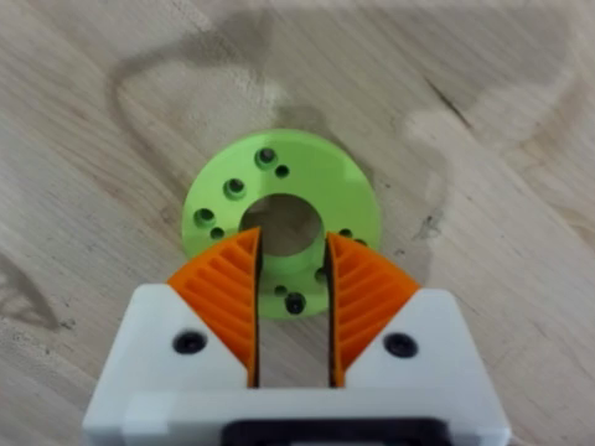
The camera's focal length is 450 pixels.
(1) Depth of pixel x=368, y=285 minus depth of pixel x=120, y=358? Report lengths in mm.
Solution: Approx. 40 millimeters.
(2) Kindly provide the distance between pixel x=3, y=37 and pixel x=268, y=359. Report lengths in mm.
Solution: Approx. 196 millimeters.
(3) Is pixel x=268, y=359 farther from the camera than pixel x=460, y=20, or is it the other way around?
Solution: Pixel x=268, y=359.
